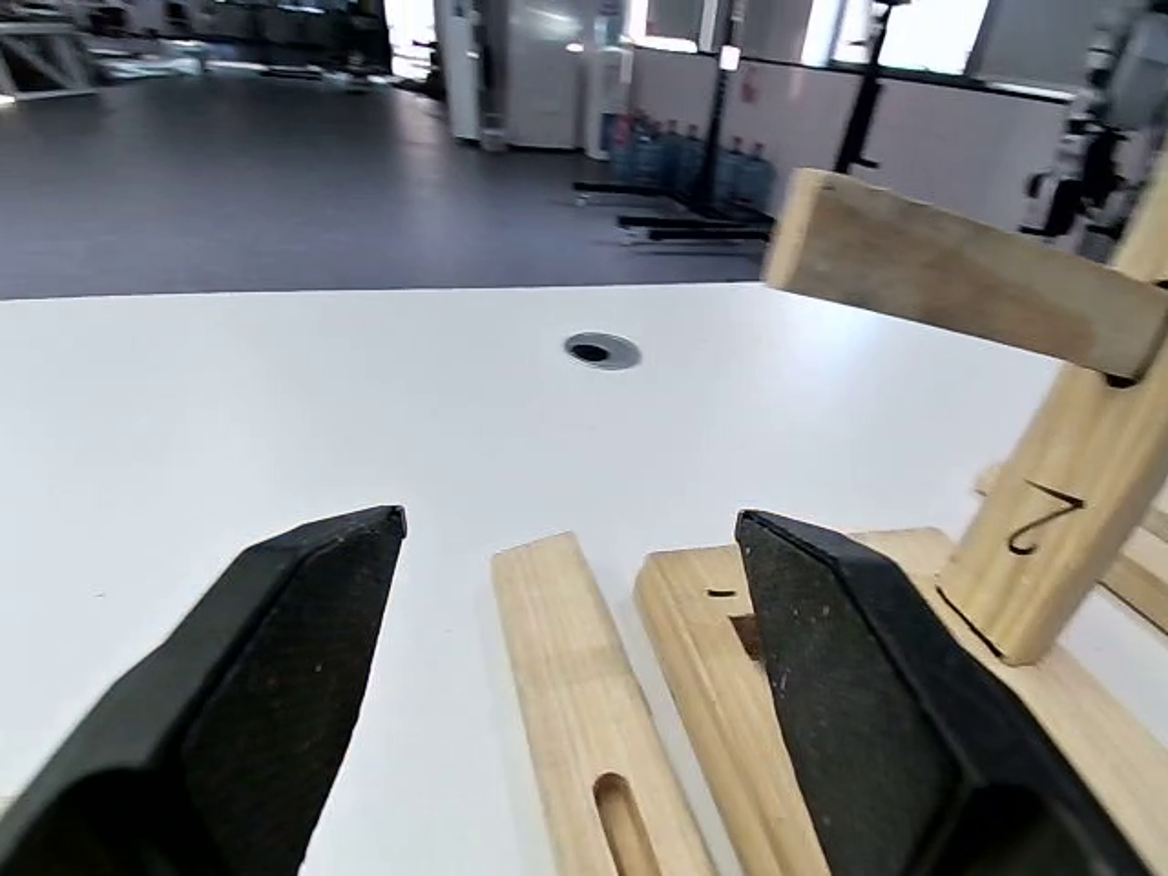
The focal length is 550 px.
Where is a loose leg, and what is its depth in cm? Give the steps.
Location: (584, 714)
Edges: (527, 746), (642, 700)
Span in pixels = √((642 − 527)² + (746 − 700)²) = 124 px
Actual span ≈ 3.8 cm
Distance = focal length × actual span ÷ span in pixels = 550 × 3.8 ÷ 124 = 16.9 cm
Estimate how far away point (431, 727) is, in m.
0.18
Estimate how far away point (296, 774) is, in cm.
6.5
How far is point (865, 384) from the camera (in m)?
0.41
